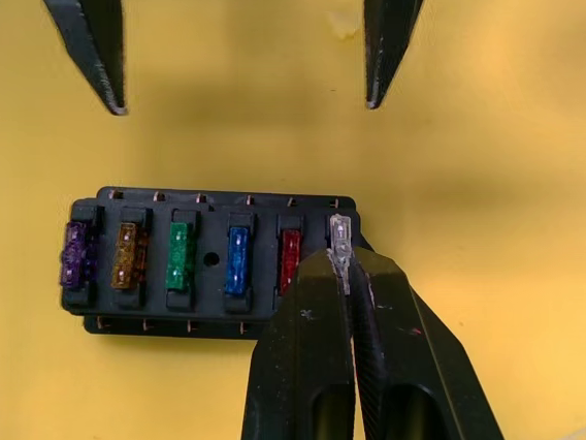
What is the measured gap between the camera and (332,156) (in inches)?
6.15

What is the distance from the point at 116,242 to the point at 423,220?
0.354 ft

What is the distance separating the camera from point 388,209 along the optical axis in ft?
0.499

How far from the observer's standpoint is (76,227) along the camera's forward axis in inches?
4.61

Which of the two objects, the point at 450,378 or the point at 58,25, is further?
the point at 58,25

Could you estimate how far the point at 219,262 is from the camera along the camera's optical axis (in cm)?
12.6

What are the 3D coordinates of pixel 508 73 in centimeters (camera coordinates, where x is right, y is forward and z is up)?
(8.9, 16.3, 6.1)

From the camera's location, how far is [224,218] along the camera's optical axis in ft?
0.421

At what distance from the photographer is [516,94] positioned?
0.530 feet

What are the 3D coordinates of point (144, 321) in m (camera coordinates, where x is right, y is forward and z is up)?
(-0.049, 0.133, -0.034)

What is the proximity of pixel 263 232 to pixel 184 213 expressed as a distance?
0.025m

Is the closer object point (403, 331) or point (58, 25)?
point (403, 331)

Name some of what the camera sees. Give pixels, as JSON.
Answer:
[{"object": "grey-clear fuse", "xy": [338, 241]}]

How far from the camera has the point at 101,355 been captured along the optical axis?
0.141 m

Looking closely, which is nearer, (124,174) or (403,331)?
(403,331)

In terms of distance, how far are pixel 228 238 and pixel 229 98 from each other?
0.212ft

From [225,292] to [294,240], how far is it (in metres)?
0.026

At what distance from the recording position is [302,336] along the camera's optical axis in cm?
6.4
